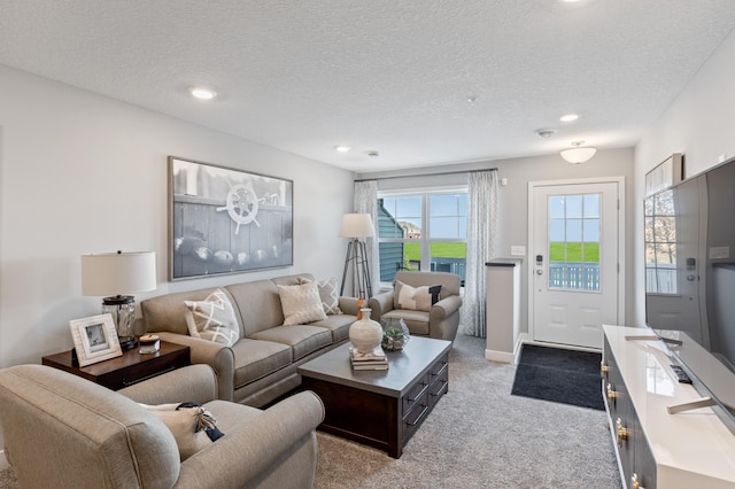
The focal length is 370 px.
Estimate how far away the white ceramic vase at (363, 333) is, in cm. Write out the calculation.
Edges: (365, 307), (365, 354)
Physical span ≈ 32.8 cm
Apparent span = 354 − 307 = 47 px
Depth = focal length × physical span / apparent span = 370 × 32.8 / 47 = 258.2 cm
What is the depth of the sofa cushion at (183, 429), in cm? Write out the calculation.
Edges: (139, 403), (182, 461)
Physical span ≈ 26.4 cm
Apparent span = √((182 − 139)² + (461 − 403)²) = 72 px
Depth = focal length × physical span / apparent span = 370 × 26.4 / 72 = 135.7 cm
